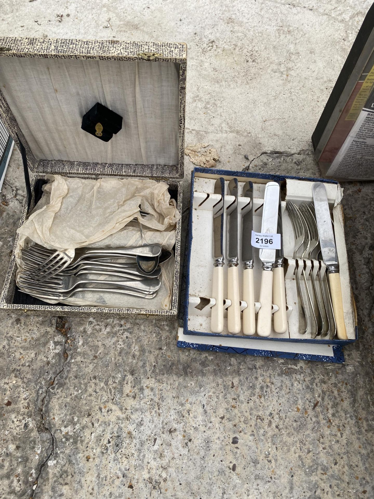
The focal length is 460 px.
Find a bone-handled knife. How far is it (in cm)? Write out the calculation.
Pixel: (329, 254)
Endpoints: (318, 182), (343, 339)
Span in the image = sqrt((343 - 318)^2 + (339 - 182)^2) = 159 px
Physical span ≈ 20.9 cm
Distance from the camera = focal length * physical span / span in the image = 460 * 20.9 / 159 = 60.5 cm
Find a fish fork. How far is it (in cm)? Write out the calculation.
Pixel: (78, 281)
Endpoints: (18, 283), (160, 285)
Span in the image = sqrt((160 - 18)^2 + (285 - 283)^2) = 142 px
Physical span ≈ 18.1 cm
Distance from the camera = focal length * physical span / span in the image = 460 * 18.1 / 142 = 58.6 cm
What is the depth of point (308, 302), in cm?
59.7
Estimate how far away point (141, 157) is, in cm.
65.1
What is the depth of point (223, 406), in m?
0.579
